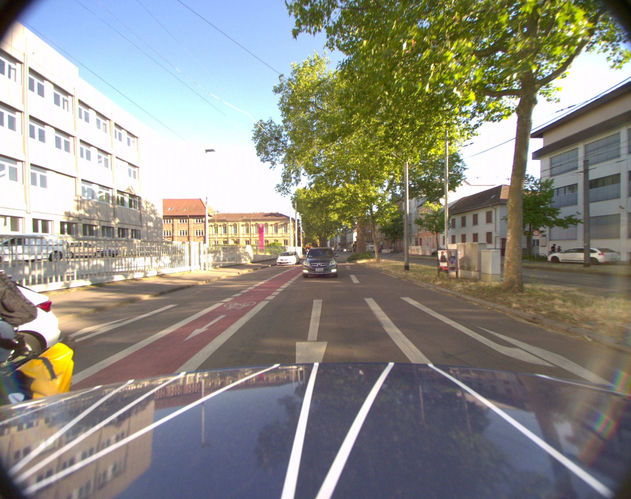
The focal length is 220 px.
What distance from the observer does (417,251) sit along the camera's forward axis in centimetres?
4559

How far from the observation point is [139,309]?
6.78 meters

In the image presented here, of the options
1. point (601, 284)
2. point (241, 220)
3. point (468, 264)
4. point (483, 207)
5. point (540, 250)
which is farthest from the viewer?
point (241, 220)

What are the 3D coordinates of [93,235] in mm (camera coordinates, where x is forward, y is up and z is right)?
(30329, 2190, -30581)

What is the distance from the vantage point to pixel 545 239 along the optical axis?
86.6ft

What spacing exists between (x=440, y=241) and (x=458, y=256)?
43404 mm

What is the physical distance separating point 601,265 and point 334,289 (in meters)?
25.8

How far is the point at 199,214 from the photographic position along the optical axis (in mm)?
62911

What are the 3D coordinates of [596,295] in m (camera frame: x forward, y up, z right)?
(7.59, -1.50, 9.59)

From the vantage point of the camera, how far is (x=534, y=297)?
5.66m

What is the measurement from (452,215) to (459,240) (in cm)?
522

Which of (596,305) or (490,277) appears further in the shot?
(490,277)

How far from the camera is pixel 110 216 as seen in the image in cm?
2975

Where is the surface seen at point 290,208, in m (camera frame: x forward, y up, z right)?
(52.09, 10.13, -6.29)

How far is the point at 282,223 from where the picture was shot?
63.9 m

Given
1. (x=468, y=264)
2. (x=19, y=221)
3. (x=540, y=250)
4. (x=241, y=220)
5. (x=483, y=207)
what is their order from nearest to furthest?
1. (x=468, y=264)
2. (x=19, y=221)
3. (x=540, y=250)
4. (x=483, y=207)
5. (x=241, y=220)

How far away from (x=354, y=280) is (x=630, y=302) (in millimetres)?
8644

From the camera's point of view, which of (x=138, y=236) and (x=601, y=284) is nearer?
(x=601, y=284)

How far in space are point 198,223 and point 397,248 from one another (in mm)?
60445

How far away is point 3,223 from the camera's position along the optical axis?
1981 cm

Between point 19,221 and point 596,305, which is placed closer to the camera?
point 596,305

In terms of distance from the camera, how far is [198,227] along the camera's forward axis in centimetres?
6339

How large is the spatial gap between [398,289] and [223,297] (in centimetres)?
665
